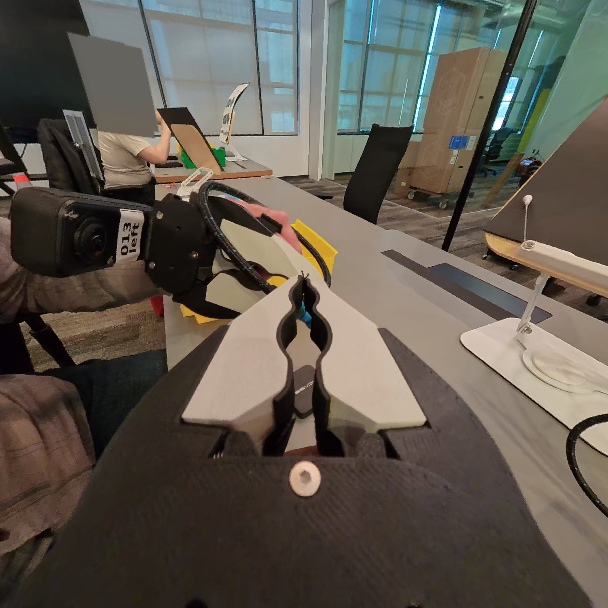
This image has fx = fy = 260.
> What's the camera depth reading for the spot at pixel (562,484)? Report lengths in m. Answer in JSON.
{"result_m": 0.27}
> What's the camera depth reading for the spot at pixel (426,1)? Report lengths in m. Answer in JSON.
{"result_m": 4.32}
> What's the camera depth reading for the spot at pixel (464,33)? Report lengths in m. Answer in JSON.
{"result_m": 4.53}
> What's the camera depth reading for the spot at pixel (433,209)? Report lengths in m. Answer in JSON.
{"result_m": 3.50}
> What's the camera depth reading for the spot at pixel (451,119)? Report lengths in m. Answer in JSON.
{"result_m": 3.06}
> What's the camera depth reading for the spot at pixel (23,103)? Report lengths in m. Answer in JSON.
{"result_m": 2.35}
> Give the depth of the spot at pixel (496,82) relative to the camera. Report lengths in m. Answer in JSON.
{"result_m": 2.95}
